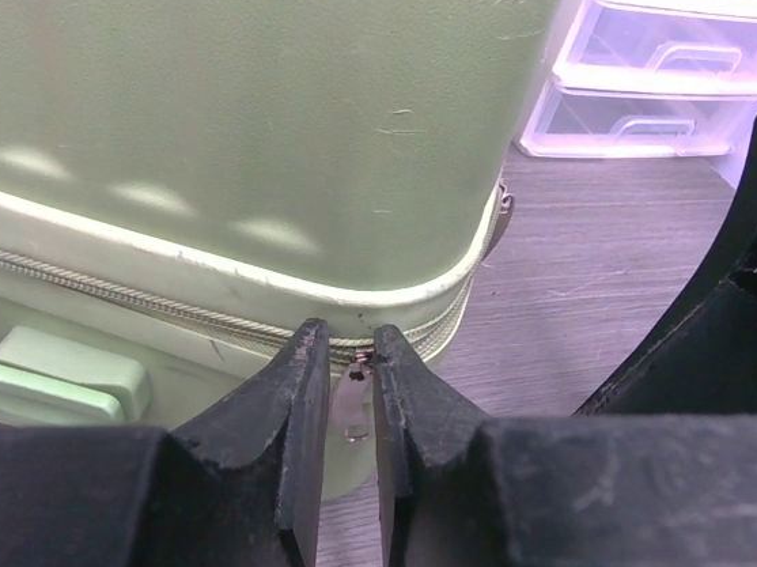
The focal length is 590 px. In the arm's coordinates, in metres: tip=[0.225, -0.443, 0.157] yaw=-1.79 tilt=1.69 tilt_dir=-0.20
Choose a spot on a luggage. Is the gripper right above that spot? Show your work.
Luggage: pixel (146, 146)
Going straight down, the gripper lands at: (350, 339)
Error right in the image ≈ -0.053 m
Error up in the image ≈ 0.013 m
Image right, in the arm's axes = (cos(yaw), sin(yaw)) = (cos(-1.79), sin(-1.79)) = (-0.217, -0.976)
Image up, in the arm's axes = (-sin(yaw), cos(yaw)) = (0.976, -0.217)
Move = error right * image right + error up * image up = -0.053 * (-0.217, -0.976) + 0.013 * (0.976, -0.217) = (0.024, 0.049) m
New position = tip + move = (0.225, -0.443) + (0.024, 0.049) = (0.249, -0.394) m
Distance to move = sqrt(0.024^2 + 0.049^2) = 0.055 m
Lined up (within 0.02 m)? 0.055 >= 0.02, so no
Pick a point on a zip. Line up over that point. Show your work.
Zip: pixel (253, 336)
Going straight down, the gripper lands at: (350, 339)
Error right in the image ≈ -0.023 m
Error up in the image ≈ 0.004 m
Image right, in the arm's axes = (cos(yaw), sin(yaw)) = (cos(-1.79), sin(-1.79)) = (-0.217, -0.976)
Image up, in the arm's axes = (-sin(yaw), cos(yaw)) = (0.976, -0.217)
Move = error right * image right + error up * image up = -0.023 * (-0.217, -0.976) + 0.004 * (0.976, -0.217) = (0.009, 0.022) m
New position = tip + move = (0.225, -0.443) + (0.009, 0.022) = (0.234, -0.421) m
Distance to move = sqrt(0.009^2 + 0.022^2) = 0.024 m
Already lined up (within 0.02 m)? 0.024 >= 0.02, so no
